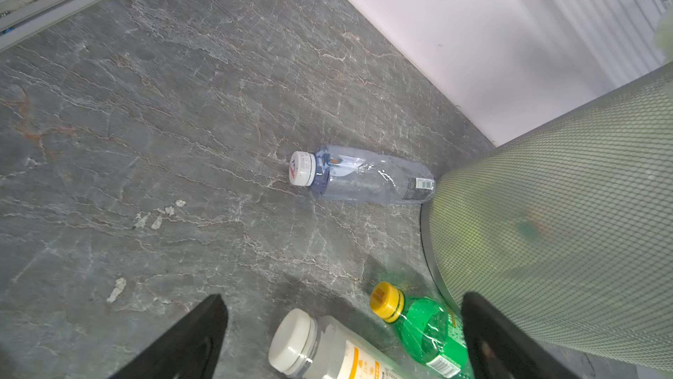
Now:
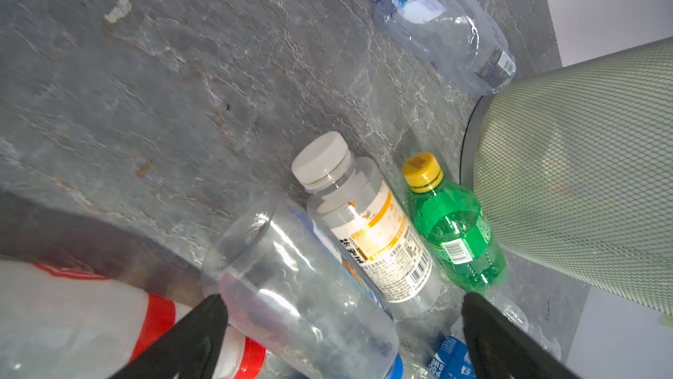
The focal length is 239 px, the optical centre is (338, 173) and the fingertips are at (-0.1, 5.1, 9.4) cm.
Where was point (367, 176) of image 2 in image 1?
[331, 342]
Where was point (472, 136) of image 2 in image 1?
[426, 236]
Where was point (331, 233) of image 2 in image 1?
out of view
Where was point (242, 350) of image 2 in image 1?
out of view
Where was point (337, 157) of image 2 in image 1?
[302, 337]
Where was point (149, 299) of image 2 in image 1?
out of view
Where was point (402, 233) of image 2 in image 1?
out of view
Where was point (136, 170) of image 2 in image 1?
out of view
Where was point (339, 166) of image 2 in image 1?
[307, 342]
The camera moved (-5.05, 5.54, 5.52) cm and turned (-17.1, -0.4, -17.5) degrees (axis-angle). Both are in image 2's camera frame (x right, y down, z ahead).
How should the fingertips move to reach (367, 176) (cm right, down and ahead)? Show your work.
In image 1: (331, 342)
Lens distortion: small, but non-square pixels can throw off triangulation
Estimated depth ≈ 15.6 cm
Right of the camera = (x - centre x) * depth / focal length = (367 - 338) * 15.6 / 239 = 1.9 cm
Down from the camera = (y - centre y) * depth / focal length = (176 - 173) * 15.6 / 239 = 0.2 cm
Offset = (right, down, depth) - fingertips = (1.9, 0.2, 15.6) - (-0.1, 5.1, 9.4) = (2.0, -4.9, 6.2) cm
Is that point where the fingertips would close? no
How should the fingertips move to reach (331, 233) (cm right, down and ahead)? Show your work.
In image 1: out of view, so can't triangulate
Estimated depth ≈ 16.0 cm
Right of the camera ≈ -0.5 cm
Down from the camera ≈ 3.8 cm
Offset = (right, down, depth) - fingertips = (-0.5, 3.8, 16.0) - (-0.1, 5.1, 9.4) = (-0.4, -1.3, 6.6) cm
Is that point where the fingertips would close? no
